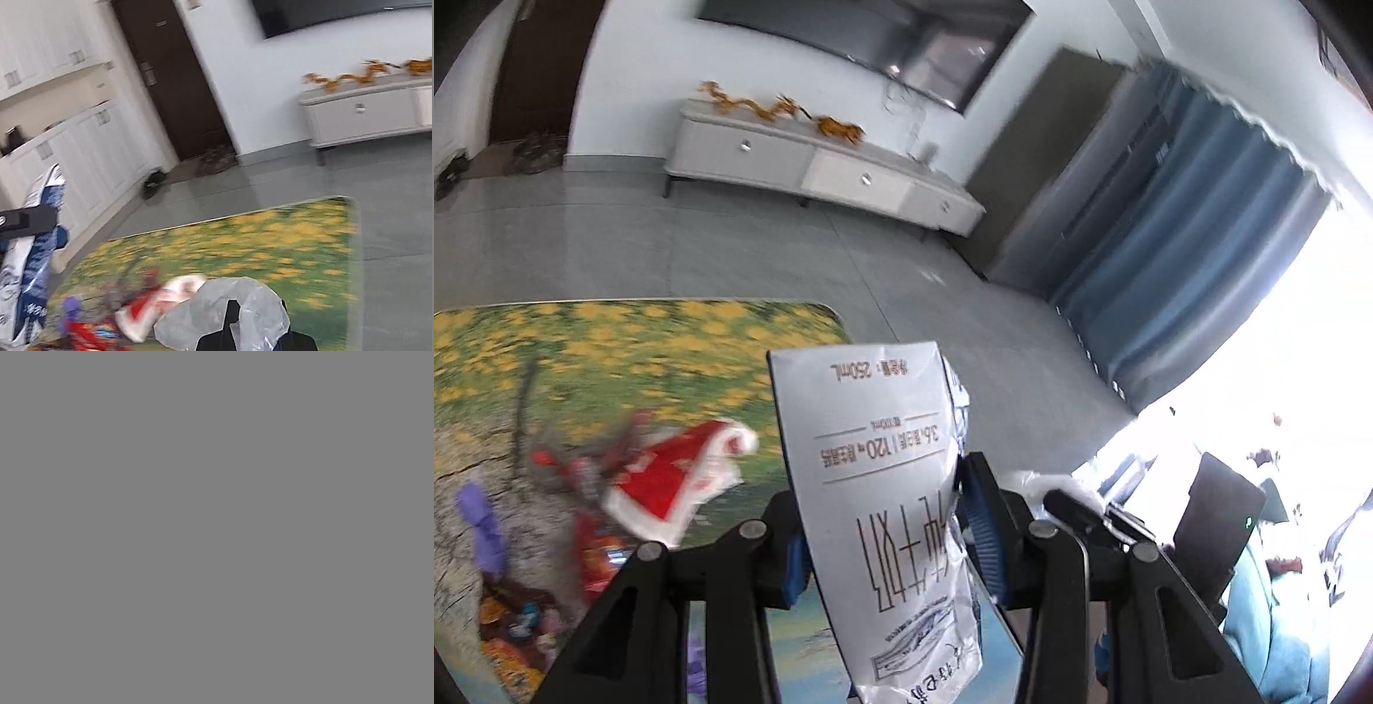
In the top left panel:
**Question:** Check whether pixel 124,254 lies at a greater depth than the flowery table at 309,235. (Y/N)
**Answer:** Y

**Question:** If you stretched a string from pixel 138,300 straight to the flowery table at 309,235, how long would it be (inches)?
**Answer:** About 9.8 inches

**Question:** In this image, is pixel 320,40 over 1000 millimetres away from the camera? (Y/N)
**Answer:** Y

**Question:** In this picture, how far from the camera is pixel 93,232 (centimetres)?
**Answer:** About 233.9 centimetres

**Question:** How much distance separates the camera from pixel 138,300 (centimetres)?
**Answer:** About 37.0 centimetres

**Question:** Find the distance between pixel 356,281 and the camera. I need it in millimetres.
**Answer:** About 279 millimetres

